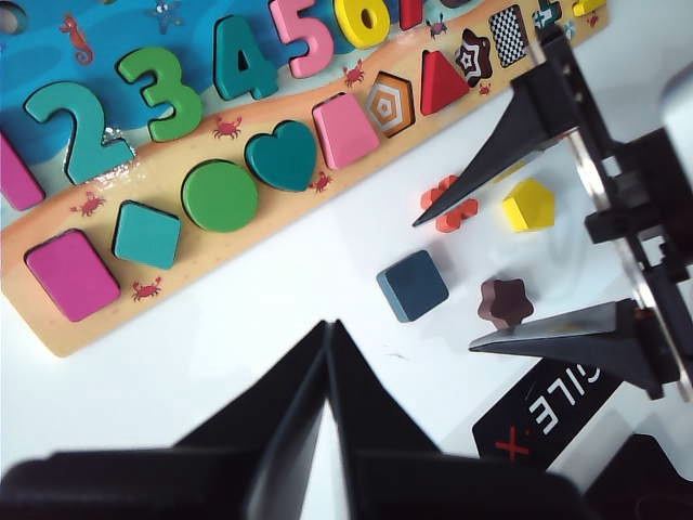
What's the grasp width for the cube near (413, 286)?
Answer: 3.5 centimeters
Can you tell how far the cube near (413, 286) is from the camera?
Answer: 27.6 centimeters
